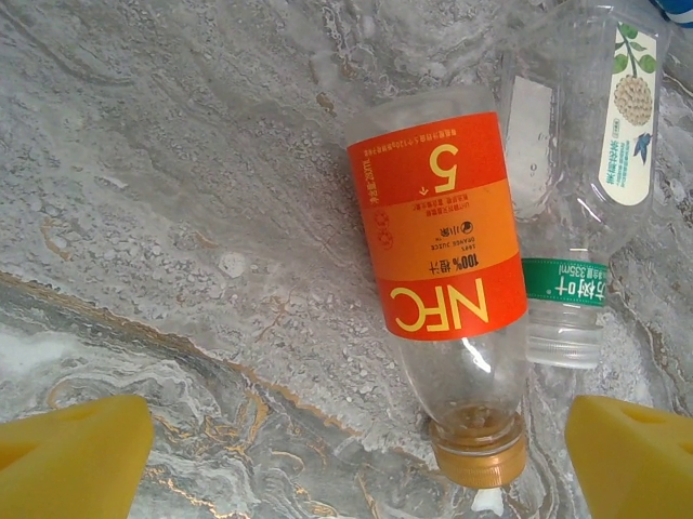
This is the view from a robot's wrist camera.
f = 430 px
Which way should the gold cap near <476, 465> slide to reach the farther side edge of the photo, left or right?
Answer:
left
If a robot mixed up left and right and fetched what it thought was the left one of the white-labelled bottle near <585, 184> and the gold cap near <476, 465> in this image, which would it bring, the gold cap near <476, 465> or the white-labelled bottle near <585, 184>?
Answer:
the white-labelled bottle
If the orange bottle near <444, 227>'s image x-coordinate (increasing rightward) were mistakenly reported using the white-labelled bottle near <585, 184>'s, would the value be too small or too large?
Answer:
too large
